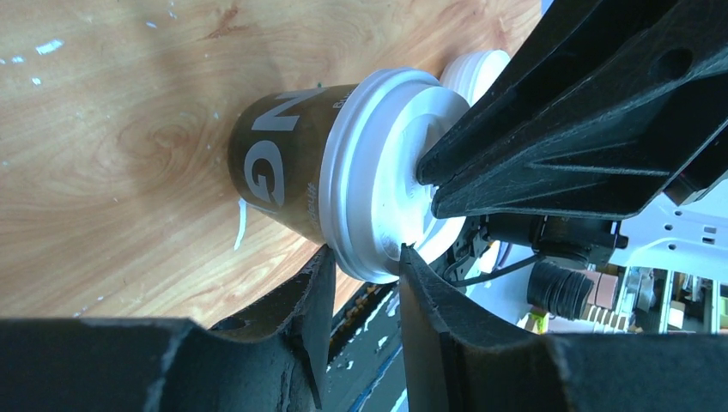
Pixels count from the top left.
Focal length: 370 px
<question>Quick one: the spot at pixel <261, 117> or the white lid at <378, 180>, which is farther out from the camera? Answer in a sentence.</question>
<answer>Between the white lid at <378, 180> and the spot at pixel <261, 117>, the greater distance from the camera belongs to the spot at pixel <261, 117>.</answer>
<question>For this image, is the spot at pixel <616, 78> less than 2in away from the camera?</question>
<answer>No</answer>
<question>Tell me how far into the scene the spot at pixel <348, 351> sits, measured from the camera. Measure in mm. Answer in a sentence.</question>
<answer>The spot at pixel <348, 351> sits 303mm from the camera.</answer>
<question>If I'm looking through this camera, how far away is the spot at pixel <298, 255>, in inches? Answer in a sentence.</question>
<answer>Relative to the camera, the spot at pixel <298, 255> sits at a depth of 9.6in.</answer>
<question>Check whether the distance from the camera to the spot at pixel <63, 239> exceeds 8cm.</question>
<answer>Yes</answer>
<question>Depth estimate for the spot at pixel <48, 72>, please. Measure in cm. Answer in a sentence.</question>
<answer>The spot at pixel <48, 72> has a depth from the camera of 13.4cm.</answer>
